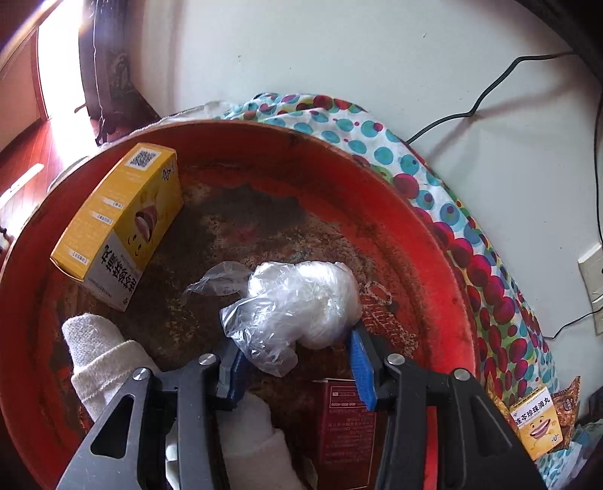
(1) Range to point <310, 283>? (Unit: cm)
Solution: The camera is 10.2 cm from point <310, 283>.
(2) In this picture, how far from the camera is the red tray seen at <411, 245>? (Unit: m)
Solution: Looks like 0.165 m.
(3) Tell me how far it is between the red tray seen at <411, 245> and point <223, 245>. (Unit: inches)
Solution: Just about 5.4 in.
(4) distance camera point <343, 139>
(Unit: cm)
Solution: About 25.6 cm.
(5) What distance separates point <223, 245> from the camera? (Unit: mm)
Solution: Its depth is about 147 mm.
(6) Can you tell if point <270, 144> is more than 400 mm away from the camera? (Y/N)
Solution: N.
